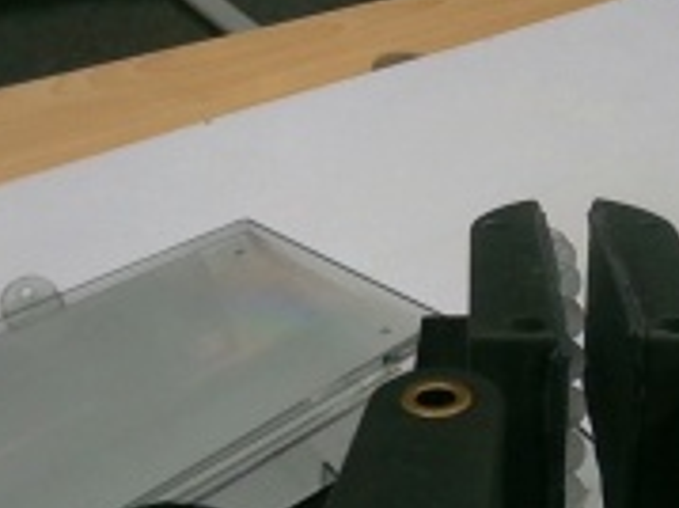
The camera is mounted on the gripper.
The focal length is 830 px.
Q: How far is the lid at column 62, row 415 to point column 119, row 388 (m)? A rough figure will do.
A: Close to 0.02 meters.
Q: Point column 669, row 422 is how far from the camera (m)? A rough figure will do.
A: It's 0.08 meters away.
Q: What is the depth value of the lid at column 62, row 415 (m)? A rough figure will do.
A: It's about 0.29 meters away.
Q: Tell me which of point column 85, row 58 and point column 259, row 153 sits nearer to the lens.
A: Point column 259, row 153 is in front.
